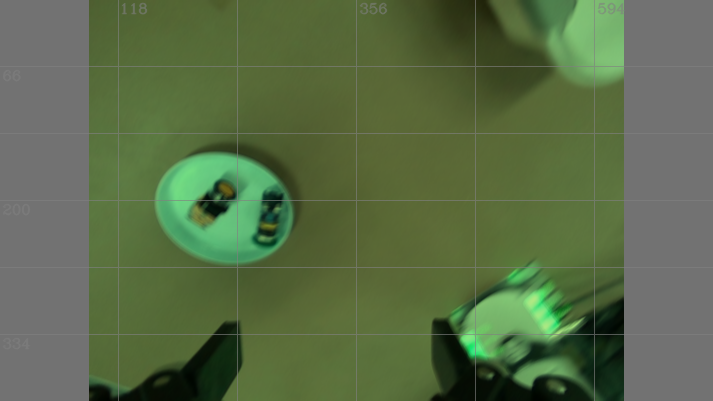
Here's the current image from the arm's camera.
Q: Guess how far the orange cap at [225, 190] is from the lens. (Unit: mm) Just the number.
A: 441
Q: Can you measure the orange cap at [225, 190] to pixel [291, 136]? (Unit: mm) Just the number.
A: 116
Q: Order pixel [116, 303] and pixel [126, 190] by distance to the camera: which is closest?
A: pixel [126, 190]
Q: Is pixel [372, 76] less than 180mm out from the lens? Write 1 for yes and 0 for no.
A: 0
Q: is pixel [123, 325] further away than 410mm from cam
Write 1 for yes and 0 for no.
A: 1
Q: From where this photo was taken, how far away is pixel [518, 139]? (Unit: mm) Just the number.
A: 476
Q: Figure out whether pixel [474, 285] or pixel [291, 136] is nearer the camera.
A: pixel [291, 136]
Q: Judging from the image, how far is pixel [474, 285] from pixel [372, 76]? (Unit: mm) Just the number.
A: 440
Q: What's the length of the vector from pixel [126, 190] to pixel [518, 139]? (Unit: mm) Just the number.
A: 565
